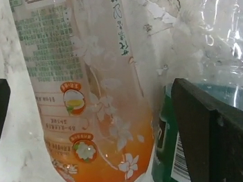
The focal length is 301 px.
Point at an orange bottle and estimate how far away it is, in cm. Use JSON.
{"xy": [72, 38], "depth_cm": 14.1}
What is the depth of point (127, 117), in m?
0.152
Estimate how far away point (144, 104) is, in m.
0.163
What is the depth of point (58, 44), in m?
0.143
